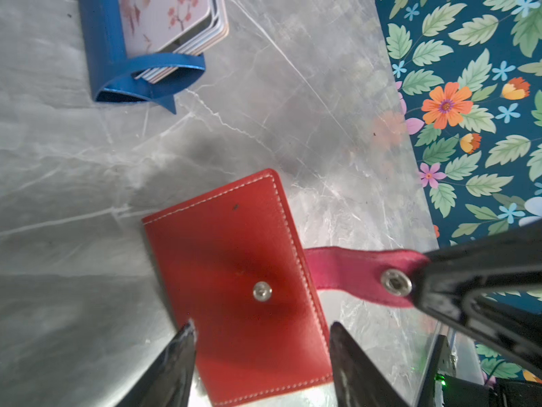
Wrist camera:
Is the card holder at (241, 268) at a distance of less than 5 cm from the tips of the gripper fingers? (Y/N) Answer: Y
